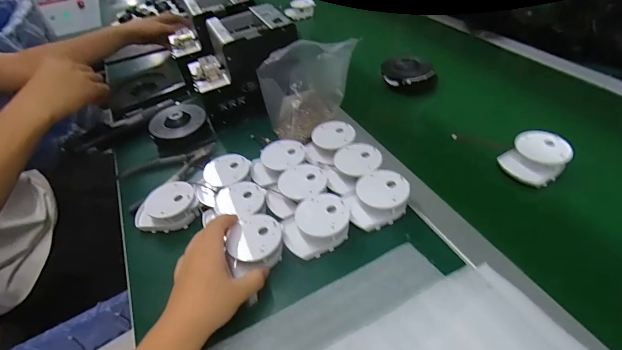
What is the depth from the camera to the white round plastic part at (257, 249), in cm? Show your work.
Opposite edges: (244, 216), (244, 274)
Physical span across the view ≈ 6.7 cm
Apparent span = 274 - 216 = 58 px
Focal length ≈ 370 px
Distance from the camera = focal length × physical span / apparent span = 370 × 6.7 / 58 = 42.7 cm
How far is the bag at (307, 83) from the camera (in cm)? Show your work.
Opposite edges: (305, 40), (305, 142)
Physical span across the view ≈ 16.0 cm
Apparent span = 142 - 40 = 102 px
Distance from the camera = focal length × physical span / apparent span = 370 × 16.0 / 102 = 58.0 cm
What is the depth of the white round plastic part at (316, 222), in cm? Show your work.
Opposite edges: (281, 223), (349, 223)
Physical span across the view ≈ 8.2 cm
Apparent span = 349 - 281 = 68 px
Distance from the camera = focal length × physical span / apparent span = 370 × 8.2 / 68 = 44.6 cm
